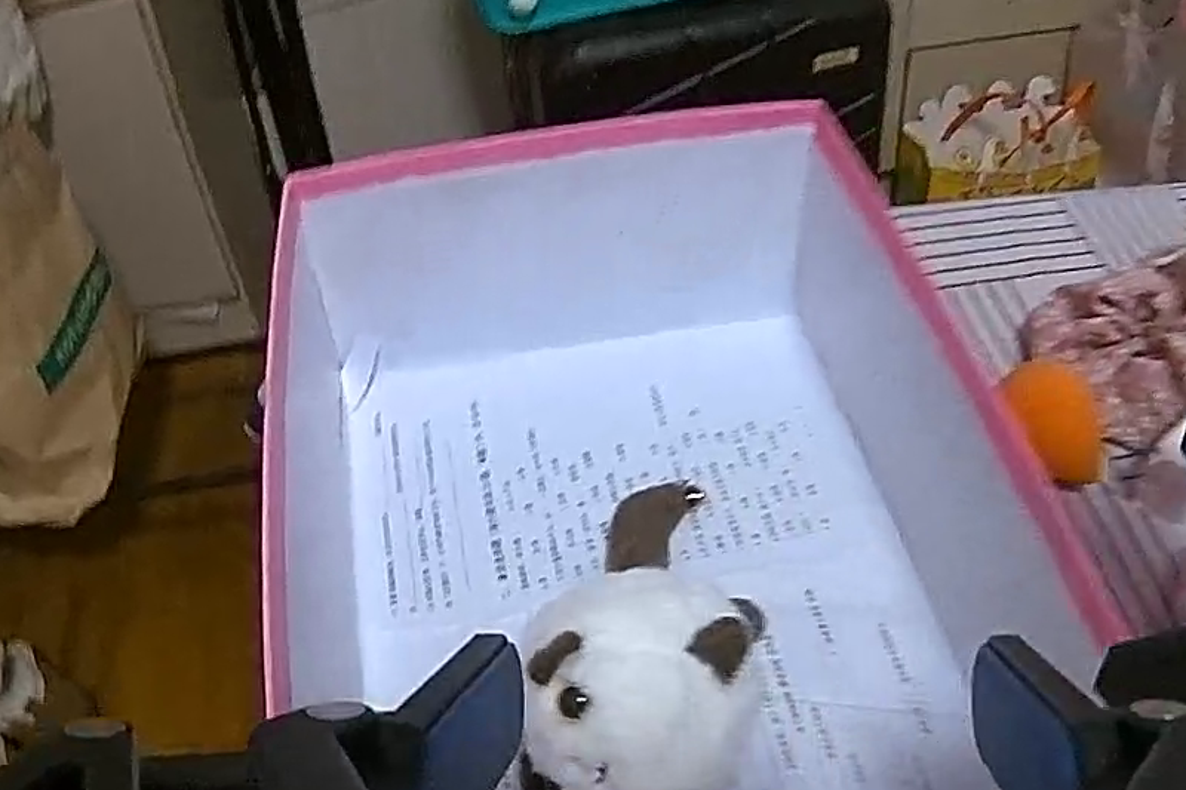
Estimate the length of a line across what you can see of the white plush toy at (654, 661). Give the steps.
Physical size ≈ 6.7 cm
Edge pixels: (530, 620), (762, 698)
Apparent size = √((762 − 530)² + (698 − 620)²) = 245 px
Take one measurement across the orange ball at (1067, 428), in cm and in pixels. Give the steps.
Physical size ≈ 5.5 cm
Edge pixels: (1028, 360), (1098, 480)
Apparent size = √((1098 − 1028)² + (480 − 360)²) = 139 px
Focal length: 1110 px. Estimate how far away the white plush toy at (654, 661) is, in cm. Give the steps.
Depth = focal length × physical size ÷ apparent size = 1110 × 6.7 ÷ 245 = 30.4 cm
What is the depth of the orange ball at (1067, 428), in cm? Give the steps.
Depth = focal length × physical size ÷ apparent size = 1110 × 5.5 ÷ 139 = 43.9 cm
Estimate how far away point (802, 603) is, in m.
0.38
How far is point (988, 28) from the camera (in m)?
1.33
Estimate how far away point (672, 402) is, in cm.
44.8
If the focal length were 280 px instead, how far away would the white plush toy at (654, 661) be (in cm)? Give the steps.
Depth = focal length × physical size ÷ apparent size = 280 × 6.7 ÷ 245 = 7.7 cm
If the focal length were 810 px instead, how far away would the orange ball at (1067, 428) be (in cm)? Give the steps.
Depth = focal length × physical size ÷ apparent size = 810 × 5.5 ÷ 139 = 32.1 cm
